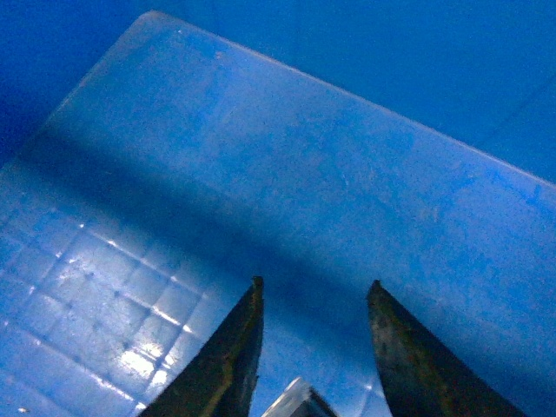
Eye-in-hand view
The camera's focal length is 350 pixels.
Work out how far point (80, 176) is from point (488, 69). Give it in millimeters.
They're about 246 millimeters apart.

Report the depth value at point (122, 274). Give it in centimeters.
That's 20.5 centimeters.

